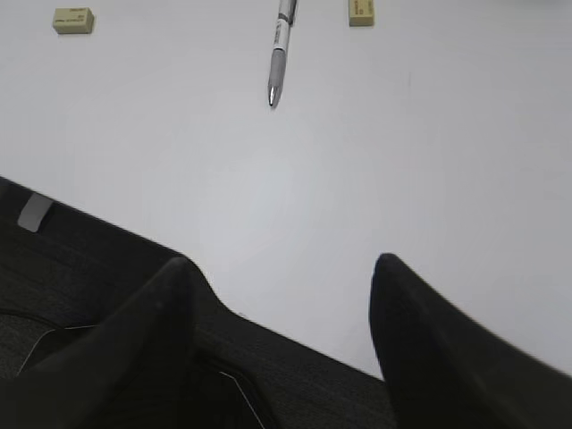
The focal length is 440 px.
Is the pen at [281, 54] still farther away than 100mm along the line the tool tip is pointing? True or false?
true
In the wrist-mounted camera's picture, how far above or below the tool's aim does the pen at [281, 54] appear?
28mm up in the wrist view.
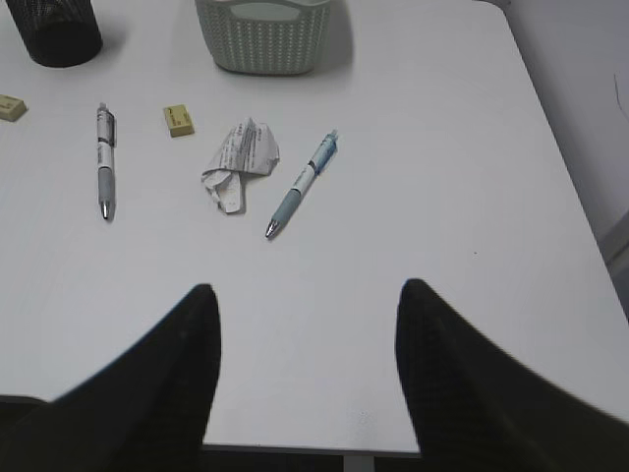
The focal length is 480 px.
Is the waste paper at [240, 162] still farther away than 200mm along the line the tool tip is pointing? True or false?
true
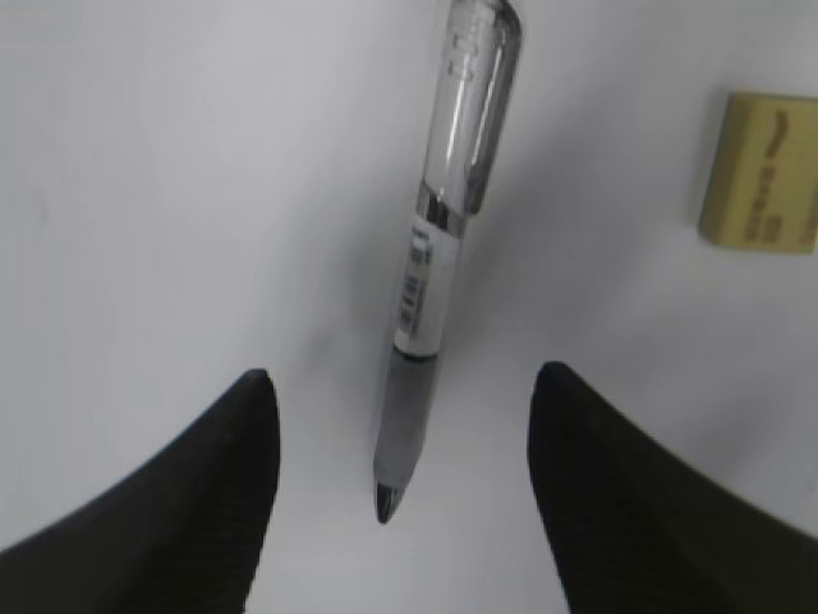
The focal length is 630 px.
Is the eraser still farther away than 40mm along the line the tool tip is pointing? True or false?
false
